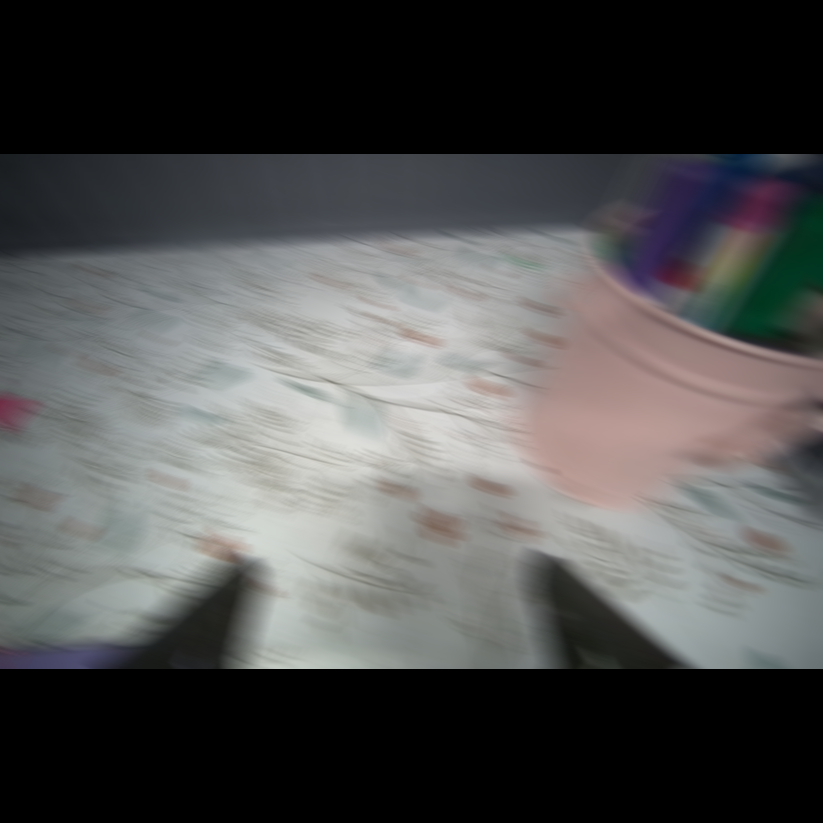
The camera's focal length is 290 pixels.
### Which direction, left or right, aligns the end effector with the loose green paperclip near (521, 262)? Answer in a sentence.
In the photo, the loose green paperclip near (521, 262) is found to the right of the gripper.

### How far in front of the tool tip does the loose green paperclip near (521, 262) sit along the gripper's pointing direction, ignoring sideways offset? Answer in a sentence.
The gripper's remaining advance to be level with the loose green paperclip near (521, 262) is 28.8cm.

